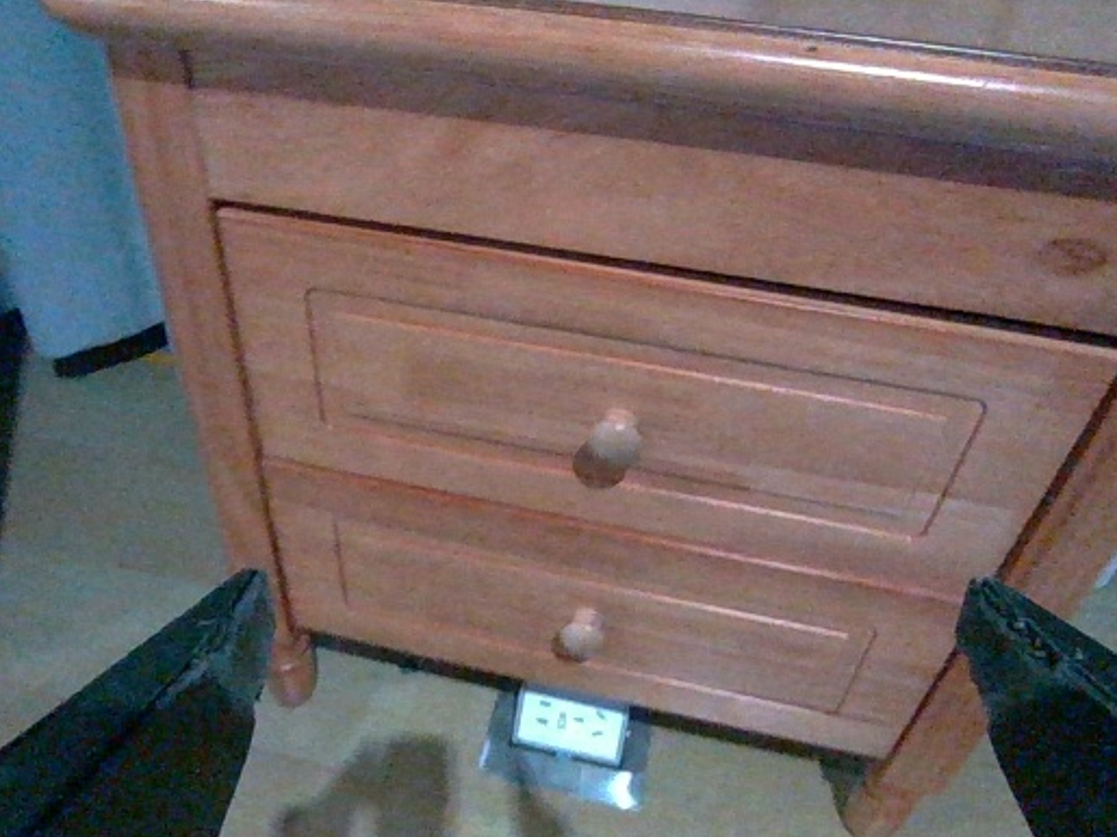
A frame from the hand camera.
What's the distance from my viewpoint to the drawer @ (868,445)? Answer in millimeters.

367 mm

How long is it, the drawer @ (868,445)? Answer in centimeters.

36.6 cm

